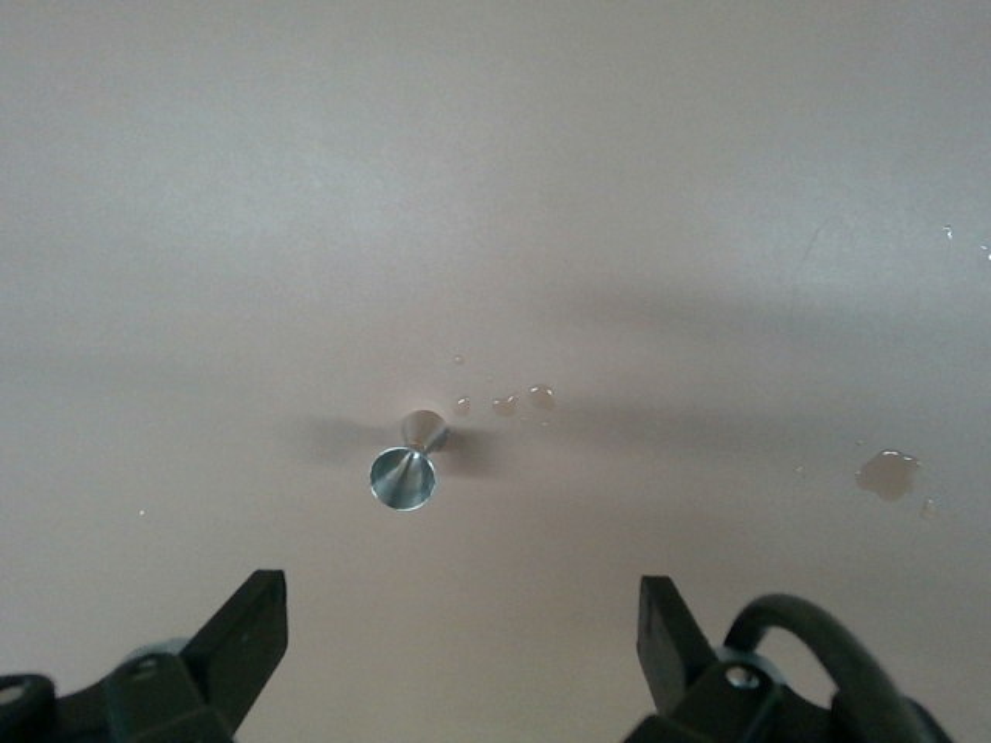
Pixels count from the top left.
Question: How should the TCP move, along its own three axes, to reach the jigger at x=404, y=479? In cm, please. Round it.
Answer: Left by 6 cm, down by 4 cm, forward by 27 cm.

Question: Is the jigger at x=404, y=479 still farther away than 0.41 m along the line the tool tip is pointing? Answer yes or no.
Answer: No.

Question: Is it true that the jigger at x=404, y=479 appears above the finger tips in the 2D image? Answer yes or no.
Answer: Yes.

